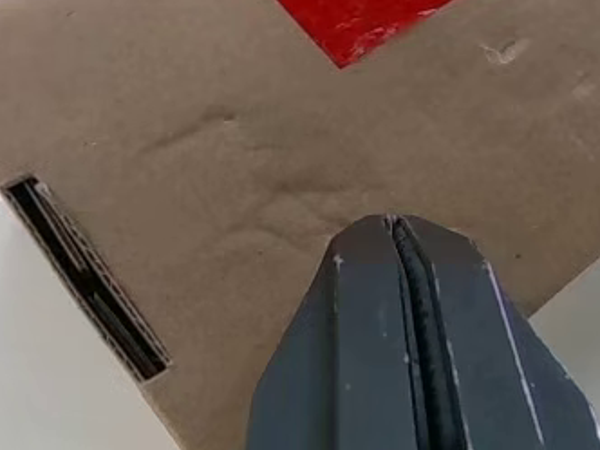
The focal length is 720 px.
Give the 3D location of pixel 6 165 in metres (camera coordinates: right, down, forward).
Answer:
(-0.044, -0.009, 0.108)

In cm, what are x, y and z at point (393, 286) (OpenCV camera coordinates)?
(0.9, 0.6, 7.2)

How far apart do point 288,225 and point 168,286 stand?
0.064ft

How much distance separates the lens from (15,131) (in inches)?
4.31

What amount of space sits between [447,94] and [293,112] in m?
0.03

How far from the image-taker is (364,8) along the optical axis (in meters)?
0.12

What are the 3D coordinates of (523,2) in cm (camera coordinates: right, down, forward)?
(4.0, -4.0, 12.4)

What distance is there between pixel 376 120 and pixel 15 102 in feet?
0.18

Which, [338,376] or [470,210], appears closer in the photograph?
[338,376]

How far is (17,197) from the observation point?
0.352 ft

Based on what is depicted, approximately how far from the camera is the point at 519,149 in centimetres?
11.4

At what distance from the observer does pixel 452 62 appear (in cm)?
11.9

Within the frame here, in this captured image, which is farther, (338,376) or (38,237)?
(38,237)

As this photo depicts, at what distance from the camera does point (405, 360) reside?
0.06m

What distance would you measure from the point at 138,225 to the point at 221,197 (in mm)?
13

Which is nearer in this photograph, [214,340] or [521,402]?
[521,402]

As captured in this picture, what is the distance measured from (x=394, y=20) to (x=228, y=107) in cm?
3.4

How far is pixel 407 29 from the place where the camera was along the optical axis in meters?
0.12

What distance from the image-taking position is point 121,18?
11.6 centimetres

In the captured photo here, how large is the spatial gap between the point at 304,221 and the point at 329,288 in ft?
0.12

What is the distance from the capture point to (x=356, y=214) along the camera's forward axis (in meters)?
0.11
